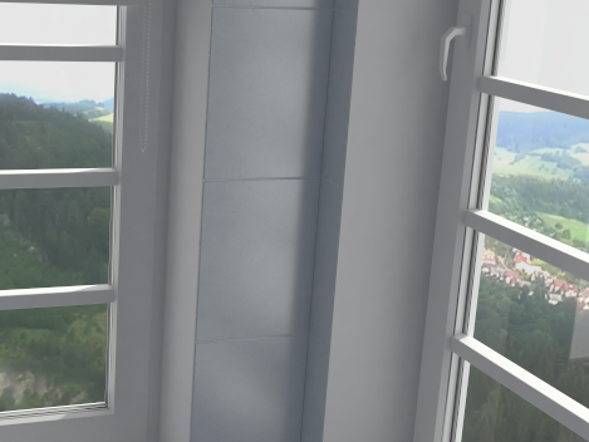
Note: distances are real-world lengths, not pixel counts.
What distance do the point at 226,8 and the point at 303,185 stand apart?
1.28ft

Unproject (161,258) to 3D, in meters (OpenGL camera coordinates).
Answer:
(-0.29, -0.08, -2.38)

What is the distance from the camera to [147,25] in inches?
87.3

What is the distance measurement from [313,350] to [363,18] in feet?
2.26

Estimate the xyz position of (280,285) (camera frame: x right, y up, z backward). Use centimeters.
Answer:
(-3, -13, -227)

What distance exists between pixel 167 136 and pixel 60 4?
13.9 inches

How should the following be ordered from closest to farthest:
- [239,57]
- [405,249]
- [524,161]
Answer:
[524,161] < [239,57] < [405,249]

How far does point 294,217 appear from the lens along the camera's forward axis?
225 centimetres

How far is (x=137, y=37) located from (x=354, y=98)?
1.50 ft

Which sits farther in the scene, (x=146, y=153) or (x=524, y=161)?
(x=146, y=153)

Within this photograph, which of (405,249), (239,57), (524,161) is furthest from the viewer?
(405,249)

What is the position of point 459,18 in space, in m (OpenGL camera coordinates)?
(0.31, 0.38, -2.13)

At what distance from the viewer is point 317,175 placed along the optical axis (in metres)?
2.24

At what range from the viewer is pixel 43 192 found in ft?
7.31

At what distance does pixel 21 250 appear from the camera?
224 centimetres

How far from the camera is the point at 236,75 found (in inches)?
83.5

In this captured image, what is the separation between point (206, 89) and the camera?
2104 mm

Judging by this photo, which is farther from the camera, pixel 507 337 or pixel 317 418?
pixel 317 418

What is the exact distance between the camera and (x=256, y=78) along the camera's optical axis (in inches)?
84.1

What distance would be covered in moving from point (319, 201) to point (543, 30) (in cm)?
57

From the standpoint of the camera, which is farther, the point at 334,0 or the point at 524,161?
the point at 334,0

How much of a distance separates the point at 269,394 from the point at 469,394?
42 cm

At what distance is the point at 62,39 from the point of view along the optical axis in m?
2.17
